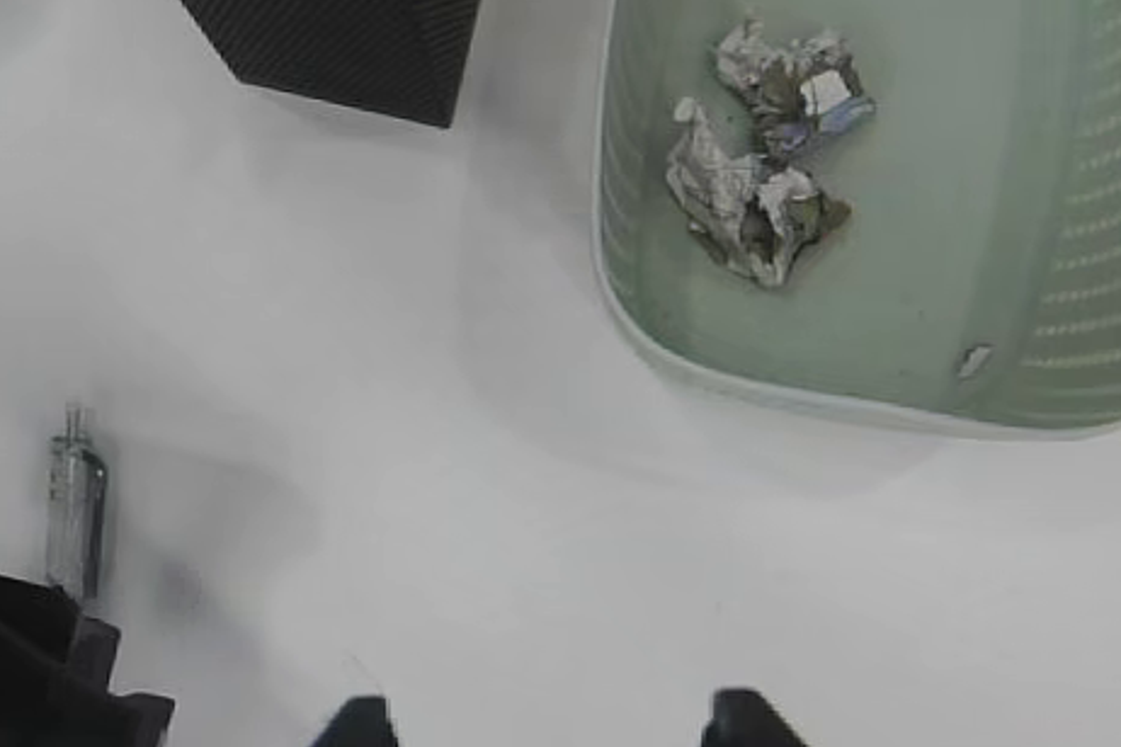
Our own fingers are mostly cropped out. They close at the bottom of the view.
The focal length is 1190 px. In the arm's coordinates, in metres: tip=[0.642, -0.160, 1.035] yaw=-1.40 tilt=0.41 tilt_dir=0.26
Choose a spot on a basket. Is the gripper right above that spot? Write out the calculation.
Basket: pixel (1049, 170)
Spot straight below the gripper: (562, 544)
Error right in the image: about 0.152 m
Error up in the image: about 0.114 m
Image right, in the arm's axes = (cos(yaw), sin(yaw)) = (cos(-1.40), sin(-1.40)) = (0.170, -0.985)
Image up, in the arm's axes = (-sin(yaw), cos(yaw)) = (0.985, 0.170)
Move = error right * image right + error up * image up = 0.152 * (0.170, -0.985) + 0.114 * (0.985, 0.170) = (0.138, -0.130) m
Goal = tip + move = (0.642, -0.160) + (0.138, -0.130) = (0.780, -0.290) m
Distance to move = sqrt(0.138^2 + (-0.130)^2) = 0.190 m
Lined up (within 0.02 m)? 0.190 >= 0.02, so no
